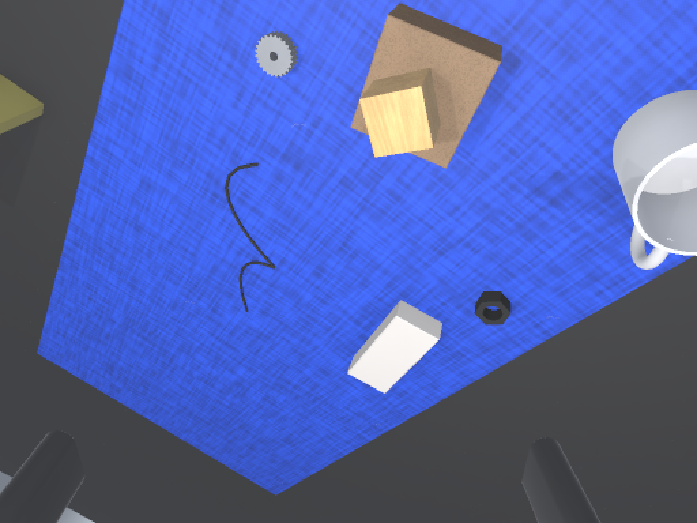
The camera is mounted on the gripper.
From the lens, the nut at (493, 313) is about 504mm away.
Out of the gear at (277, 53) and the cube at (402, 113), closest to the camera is the cube.
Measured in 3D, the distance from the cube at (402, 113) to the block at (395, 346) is 304mm.
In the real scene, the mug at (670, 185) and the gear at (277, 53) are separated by 341mm, point to point.
